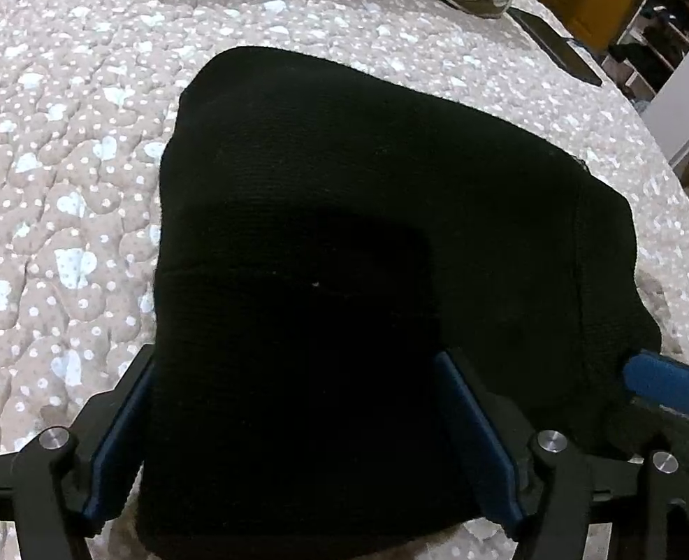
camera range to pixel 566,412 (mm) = 138
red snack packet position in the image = Red snack packet not visible
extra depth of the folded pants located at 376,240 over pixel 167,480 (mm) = 38
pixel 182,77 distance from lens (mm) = 198
